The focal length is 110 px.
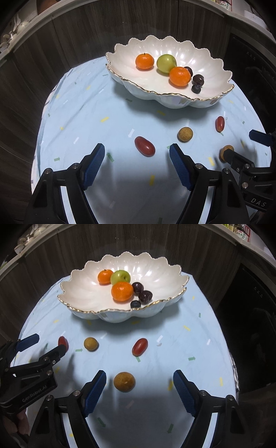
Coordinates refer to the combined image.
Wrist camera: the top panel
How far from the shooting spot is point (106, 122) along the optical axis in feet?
0.582

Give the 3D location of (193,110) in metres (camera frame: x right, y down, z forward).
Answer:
(0.109, -0.012, 0.181)

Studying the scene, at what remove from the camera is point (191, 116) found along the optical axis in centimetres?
17.5

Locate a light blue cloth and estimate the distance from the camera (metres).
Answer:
[86, 120], 0.180 metres

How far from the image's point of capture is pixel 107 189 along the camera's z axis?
11.6 centimetres

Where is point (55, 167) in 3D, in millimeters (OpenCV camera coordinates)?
(-140, 88, 128)

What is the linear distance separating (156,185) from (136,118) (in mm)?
112

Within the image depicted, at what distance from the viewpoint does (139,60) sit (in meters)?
0.232

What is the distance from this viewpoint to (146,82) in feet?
0.740

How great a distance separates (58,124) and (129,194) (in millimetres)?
188

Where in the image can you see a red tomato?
(144, 146)

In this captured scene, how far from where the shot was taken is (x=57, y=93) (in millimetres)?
234

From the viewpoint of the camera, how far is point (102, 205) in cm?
10.1

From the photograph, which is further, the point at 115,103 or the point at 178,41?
the point at 178,41

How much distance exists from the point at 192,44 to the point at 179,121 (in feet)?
0.871

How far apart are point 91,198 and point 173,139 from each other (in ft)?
0.494

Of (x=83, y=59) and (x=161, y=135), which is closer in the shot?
(x=161, y=135)

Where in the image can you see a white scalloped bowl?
(120, 76)

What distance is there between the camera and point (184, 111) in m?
0.182

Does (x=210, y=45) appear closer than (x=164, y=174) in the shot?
No

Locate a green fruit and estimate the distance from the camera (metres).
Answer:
(166,63), 0.208 metres
